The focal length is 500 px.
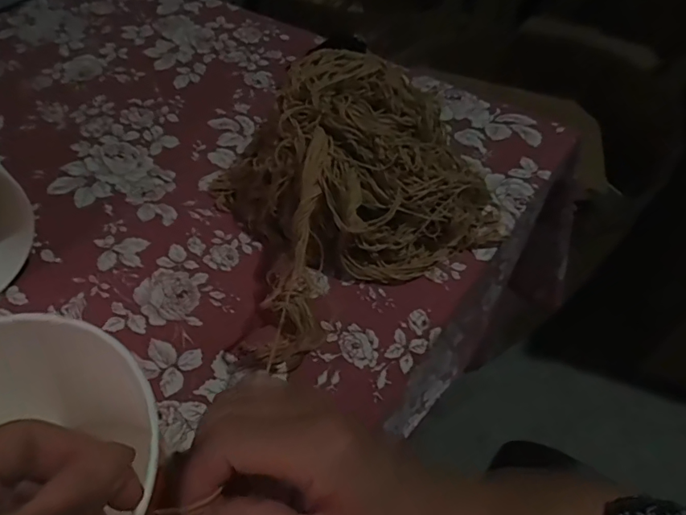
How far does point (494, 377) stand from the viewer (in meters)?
1.224

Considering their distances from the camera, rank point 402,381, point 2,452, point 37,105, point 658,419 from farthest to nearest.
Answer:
1. point 658,419
2. point 37,105
3. point 402,381
4. point 2,452

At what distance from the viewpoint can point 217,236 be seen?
1.575 feet

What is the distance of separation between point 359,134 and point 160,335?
0.239 meters

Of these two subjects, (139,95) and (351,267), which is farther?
(139,95)

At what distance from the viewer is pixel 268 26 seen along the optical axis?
726 mm

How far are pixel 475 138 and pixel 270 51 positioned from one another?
12.12 inches

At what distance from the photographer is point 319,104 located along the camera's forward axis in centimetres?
42.4

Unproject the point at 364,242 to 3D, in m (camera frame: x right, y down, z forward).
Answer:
(0.018, -0.013, 0.428)

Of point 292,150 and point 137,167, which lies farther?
point 137,167

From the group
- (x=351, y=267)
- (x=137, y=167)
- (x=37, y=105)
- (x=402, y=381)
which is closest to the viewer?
(x=402, y=381)

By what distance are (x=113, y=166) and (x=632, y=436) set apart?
116.4 cm

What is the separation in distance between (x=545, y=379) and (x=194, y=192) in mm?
987

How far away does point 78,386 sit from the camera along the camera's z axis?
322 mm

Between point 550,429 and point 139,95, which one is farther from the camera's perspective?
point 550,429

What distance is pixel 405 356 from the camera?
400 millimetres

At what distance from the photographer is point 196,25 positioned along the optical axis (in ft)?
2.396

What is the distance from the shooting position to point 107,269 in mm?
455

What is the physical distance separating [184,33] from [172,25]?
0.033m

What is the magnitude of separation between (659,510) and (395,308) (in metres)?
0.215

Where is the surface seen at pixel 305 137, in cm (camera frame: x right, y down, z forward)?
(-3.2, -10.2, 42.3)

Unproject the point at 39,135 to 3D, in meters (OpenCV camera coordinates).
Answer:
(-0.364, -0.146, 0.580)

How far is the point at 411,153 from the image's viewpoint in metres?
0.434
